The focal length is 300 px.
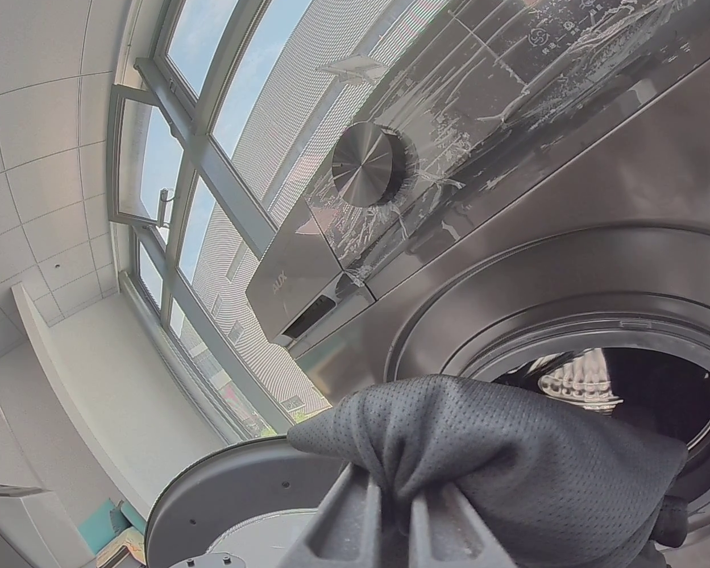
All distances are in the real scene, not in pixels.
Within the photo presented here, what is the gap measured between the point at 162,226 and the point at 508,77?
2.774 meters

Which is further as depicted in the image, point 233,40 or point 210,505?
point 233,40

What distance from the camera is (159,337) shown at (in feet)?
10.828

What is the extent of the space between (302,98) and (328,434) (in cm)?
134.7

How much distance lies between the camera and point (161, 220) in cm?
218.8

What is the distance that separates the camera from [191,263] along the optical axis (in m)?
2.350

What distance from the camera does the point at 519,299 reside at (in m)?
0.191

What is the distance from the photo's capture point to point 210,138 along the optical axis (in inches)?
61.04

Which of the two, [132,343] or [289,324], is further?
[132,343]

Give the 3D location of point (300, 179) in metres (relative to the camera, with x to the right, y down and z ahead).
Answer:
(-0.254, -0.476, 1.308)

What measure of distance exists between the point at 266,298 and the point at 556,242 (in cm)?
32.2

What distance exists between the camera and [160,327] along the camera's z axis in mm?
3403

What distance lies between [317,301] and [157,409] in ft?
12.260

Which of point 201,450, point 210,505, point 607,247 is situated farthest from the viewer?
point 201,450

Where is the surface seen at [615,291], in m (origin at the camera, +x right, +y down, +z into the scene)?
(0.168, 0.004, 0.147)

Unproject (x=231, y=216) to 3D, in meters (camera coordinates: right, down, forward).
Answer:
(-0.631, -0.343, 1.444)

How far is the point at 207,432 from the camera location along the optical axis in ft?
10.252

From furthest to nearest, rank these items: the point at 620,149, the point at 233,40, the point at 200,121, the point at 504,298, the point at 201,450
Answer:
1. the point at 201,450
2. the point at 200,121
3. the point at 233,40
4. the point at 504,298
5. the point at 620,149

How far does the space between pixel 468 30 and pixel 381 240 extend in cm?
15.3

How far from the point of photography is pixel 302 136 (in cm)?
120.4

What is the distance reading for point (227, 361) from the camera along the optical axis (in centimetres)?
250.0
